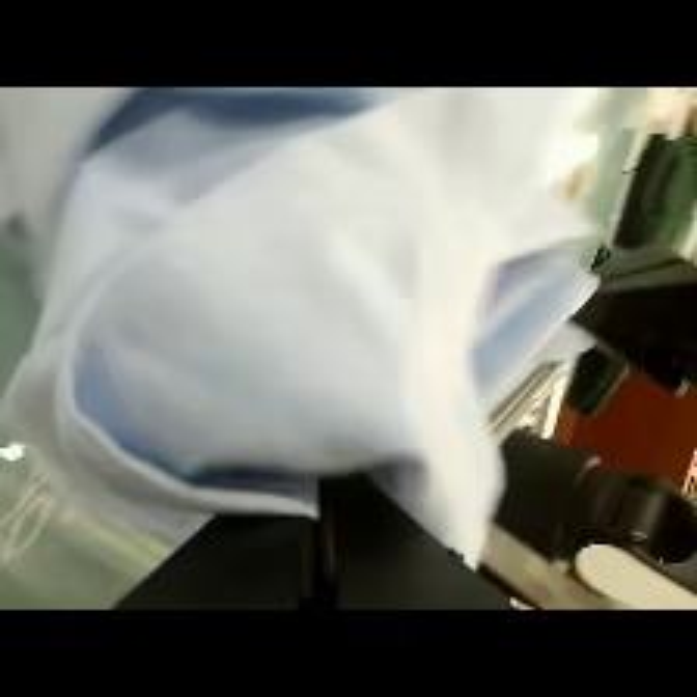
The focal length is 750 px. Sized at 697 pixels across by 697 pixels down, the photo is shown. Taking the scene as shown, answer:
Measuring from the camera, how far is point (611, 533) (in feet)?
1.69

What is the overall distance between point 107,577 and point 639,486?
0.40m

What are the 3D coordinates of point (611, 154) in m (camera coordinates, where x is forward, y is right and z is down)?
(0.602, 0.231, -0.167)

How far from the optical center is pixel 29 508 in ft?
0.72

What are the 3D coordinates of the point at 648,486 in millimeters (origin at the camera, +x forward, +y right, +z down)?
(518, 225, 88)

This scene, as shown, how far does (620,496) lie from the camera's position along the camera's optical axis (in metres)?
0.52

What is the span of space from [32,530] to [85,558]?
2.8 centimetres

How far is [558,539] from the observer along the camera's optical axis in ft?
1.72

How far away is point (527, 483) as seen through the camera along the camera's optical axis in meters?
0.54

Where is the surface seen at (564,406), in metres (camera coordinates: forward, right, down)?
(0.760, 0.244, 0.046)

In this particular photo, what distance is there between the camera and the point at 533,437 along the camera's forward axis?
1.861 ft

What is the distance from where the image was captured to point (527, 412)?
64.6cm

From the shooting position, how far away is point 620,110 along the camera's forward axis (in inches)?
22.74

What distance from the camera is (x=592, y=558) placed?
0.52 meters
